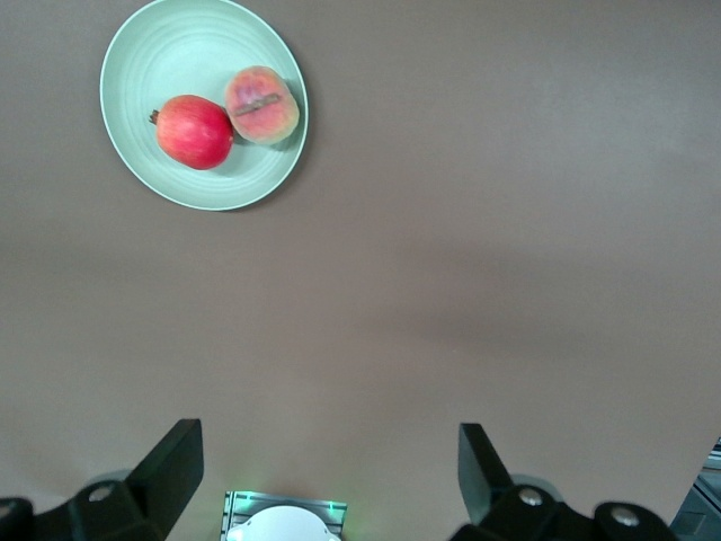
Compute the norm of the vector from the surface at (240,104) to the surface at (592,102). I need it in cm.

That's roughly 40.9 centimeters.

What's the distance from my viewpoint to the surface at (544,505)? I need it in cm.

10.1 centimeters from the camera.

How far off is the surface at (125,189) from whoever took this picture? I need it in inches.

20.8 inches from the camera.

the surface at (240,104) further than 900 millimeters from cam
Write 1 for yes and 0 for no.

0

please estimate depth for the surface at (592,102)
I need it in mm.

520 millimeters or so.

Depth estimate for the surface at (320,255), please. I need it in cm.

The depth is 56.2 centimeters.

